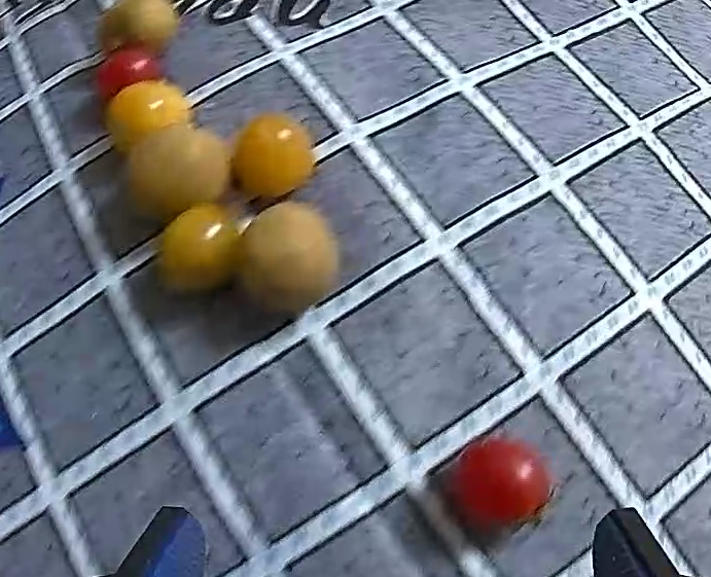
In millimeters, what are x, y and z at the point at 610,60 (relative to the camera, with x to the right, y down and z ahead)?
(85, -79, 193)

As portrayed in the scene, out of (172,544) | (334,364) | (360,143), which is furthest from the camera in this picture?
(360,143)

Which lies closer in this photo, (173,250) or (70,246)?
(173,250)

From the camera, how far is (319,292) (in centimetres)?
14.7

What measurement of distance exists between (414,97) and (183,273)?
0.09 m

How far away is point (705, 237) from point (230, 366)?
0.14 m

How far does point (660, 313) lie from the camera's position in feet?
0.51

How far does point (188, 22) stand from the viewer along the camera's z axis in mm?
205

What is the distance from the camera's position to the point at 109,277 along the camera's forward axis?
163 millimetres

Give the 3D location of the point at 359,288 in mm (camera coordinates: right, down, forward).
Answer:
(1, 0, 159)

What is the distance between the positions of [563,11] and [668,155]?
0.07 m

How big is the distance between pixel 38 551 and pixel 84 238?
0.09 meters

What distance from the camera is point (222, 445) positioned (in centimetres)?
14.3

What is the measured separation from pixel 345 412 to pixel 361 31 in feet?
0.42

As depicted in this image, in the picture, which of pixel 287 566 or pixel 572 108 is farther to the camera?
pixel 572 108

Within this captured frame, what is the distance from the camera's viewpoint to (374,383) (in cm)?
14.8

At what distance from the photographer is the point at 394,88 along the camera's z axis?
18.7 centimetres

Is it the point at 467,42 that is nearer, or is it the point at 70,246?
the point at 70,246

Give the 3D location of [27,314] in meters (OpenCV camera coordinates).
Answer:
(-0.091, 0.005, 0.160)

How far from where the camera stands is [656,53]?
0.641 feet

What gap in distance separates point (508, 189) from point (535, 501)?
8.6cm

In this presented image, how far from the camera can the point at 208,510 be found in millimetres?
136

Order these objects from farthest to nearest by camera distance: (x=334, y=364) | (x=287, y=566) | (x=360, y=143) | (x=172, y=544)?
(x=360, y=143), (x=334, y=364), (x=287, y=566), (x=172, y=544)
